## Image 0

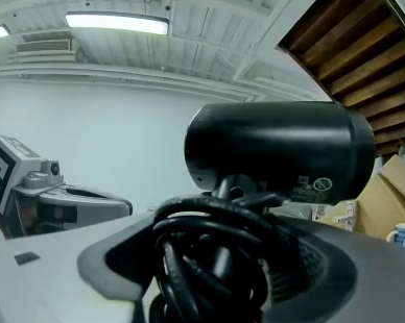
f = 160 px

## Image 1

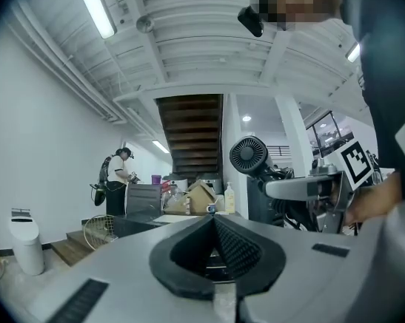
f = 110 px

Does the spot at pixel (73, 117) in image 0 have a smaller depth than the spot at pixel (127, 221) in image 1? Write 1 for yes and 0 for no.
0
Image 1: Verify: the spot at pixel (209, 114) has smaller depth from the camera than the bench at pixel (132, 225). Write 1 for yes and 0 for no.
0
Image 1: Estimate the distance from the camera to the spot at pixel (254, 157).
~0.7 feet
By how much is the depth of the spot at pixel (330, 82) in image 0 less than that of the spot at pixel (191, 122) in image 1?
2.7 feet
